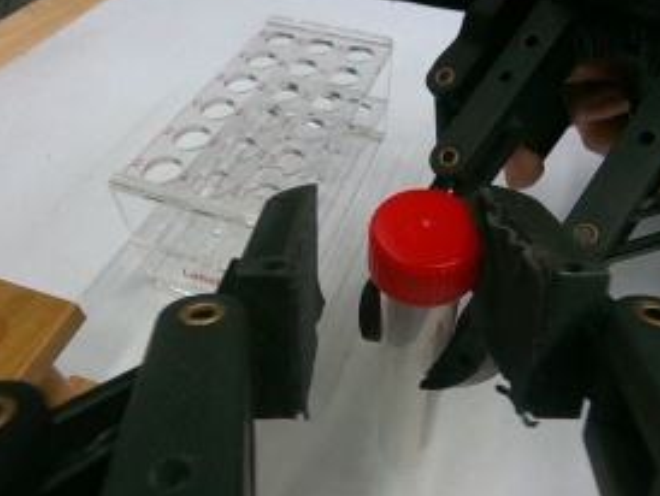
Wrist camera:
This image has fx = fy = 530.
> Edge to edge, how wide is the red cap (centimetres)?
1.9cm
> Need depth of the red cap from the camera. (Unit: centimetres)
9.3cm
